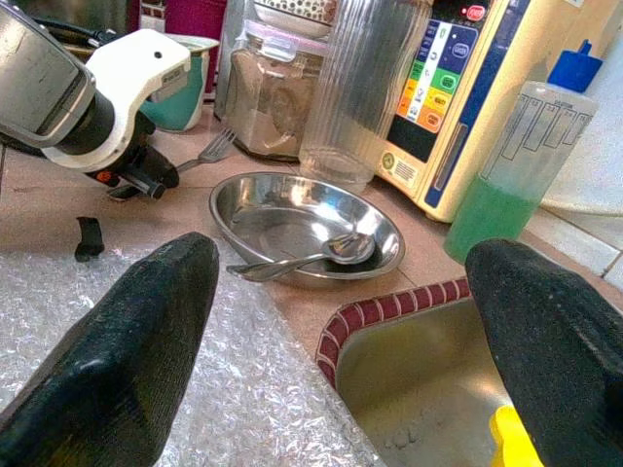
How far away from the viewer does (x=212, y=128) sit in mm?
516

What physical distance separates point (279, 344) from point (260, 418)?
0.143 feet

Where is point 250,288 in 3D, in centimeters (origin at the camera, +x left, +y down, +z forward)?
(3.7, 3.7, 23.8)

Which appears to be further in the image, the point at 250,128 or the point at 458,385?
the point at 250,128

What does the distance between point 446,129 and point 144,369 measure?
38.0cm

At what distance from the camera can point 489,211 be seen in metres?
0.35

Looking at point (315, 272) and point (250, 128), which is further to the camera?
point (250, 128)

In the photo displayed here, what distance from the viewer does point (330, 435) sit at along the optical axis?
0.17 m

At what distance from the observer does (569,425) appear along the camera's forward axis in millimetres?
65

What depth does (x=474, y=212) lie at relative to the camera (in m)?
0.36

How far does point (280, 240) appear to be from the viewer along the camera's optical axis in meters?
0.33

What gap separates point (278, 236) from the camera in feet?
1.08

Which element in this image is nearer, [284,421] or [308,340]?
[284,421]

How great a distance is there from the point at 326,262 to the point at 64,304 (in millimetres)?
173

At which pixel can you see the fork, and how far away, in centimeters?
[216, 147], 46.9 centimeters

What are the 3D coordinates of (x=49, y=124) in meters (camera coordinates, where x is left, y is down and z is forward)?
(0.140, -0.056, 0.208)

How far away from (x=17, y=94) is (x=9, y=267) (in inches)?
3.58

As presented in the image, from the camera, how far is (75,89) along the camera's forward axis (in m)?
0.21
